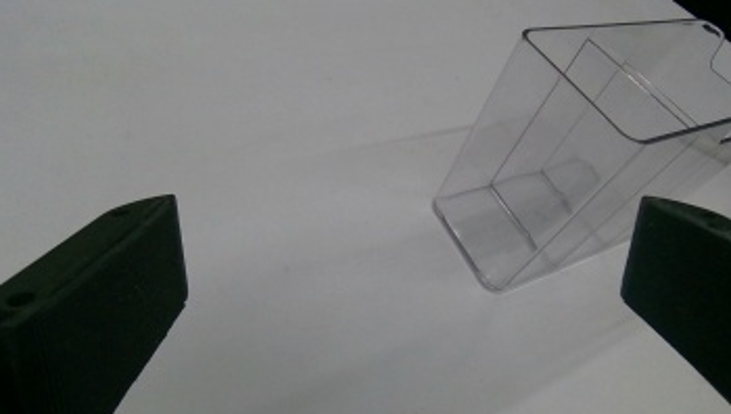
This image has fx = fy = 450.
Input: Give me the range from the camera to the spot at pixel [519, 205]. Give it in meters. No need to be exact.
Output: 0.19 meters
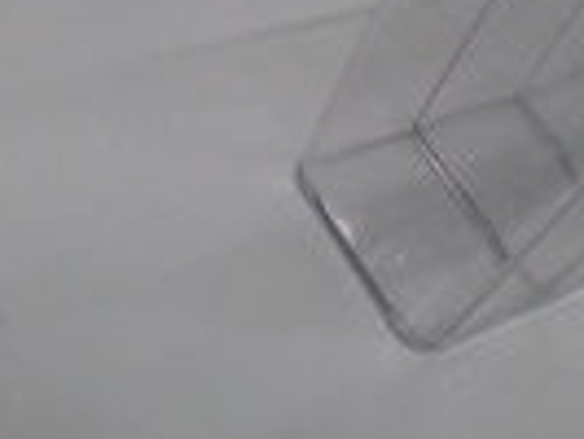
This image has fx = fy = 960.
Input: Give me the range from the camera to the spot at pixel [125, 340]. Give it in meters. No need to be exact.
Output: 0.21 meters
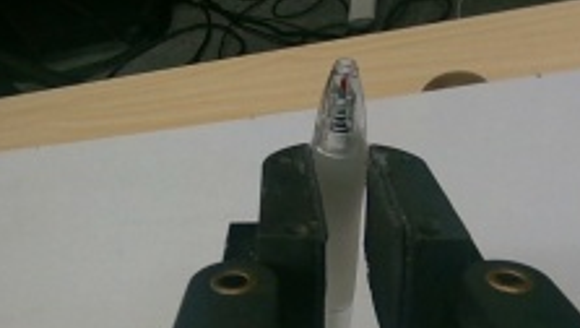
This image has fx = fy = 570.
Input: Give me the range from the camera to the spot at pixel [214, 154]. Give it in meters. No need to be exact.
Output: 0.41 meters
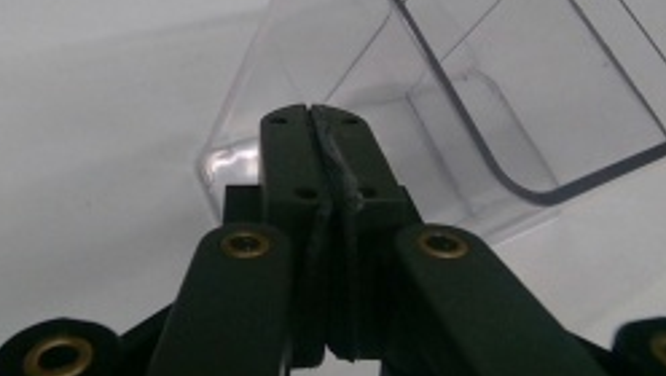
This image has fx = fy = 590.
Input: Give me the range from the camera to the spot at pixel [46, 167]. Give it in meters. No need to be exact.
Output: 0.15 meters
